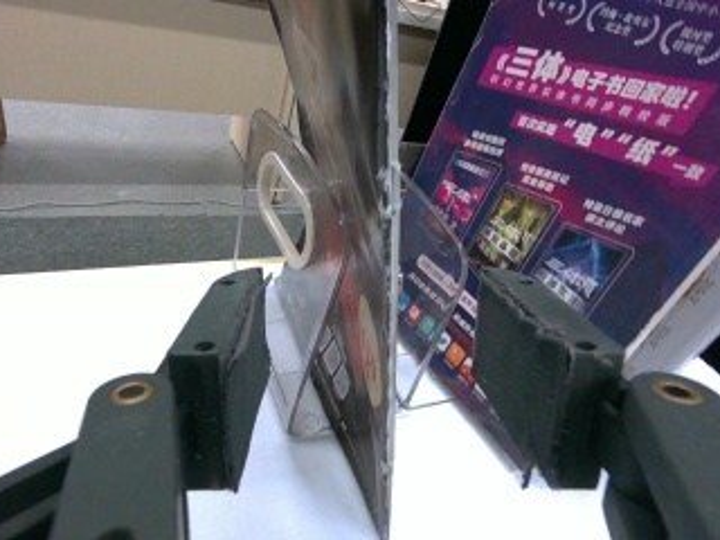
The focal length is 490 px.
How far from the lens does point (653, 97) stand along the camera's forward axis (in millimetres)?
242

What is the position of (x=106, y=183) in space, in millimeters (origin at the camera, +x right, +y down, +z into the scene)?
(-883, -302, 1644)

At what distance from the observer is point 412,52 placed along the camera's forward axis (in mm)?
1623

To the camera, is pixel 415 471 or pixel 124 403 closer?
pixel 124 403

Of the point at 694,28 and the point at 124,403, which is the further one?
the point at 694,28

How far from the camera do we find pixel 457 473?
29.7 centimetres

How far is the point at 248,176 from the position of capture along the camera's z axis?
31.5cm

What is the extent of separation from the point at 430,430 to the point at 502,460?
0.049 meters

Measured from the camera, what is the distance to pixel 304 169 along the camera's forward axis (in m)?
0.240

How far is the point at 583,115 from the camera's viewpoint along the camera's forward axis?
0.884 feet

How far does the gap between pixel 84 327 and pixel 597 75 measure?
341mm

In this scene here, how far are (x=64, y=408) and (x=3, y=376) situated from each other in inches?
1.69

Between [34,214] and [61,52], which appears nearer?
[61,52]

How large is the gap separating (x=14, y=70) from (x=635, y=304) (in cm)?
148.6

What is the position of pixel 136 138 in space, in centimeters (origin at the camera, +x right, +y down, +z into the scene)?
(-92.7, -54.4, 195.9)

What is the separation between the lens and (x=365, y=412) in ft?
0.755

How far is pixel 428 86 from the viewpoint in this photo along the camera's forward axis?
144.8 centimetres
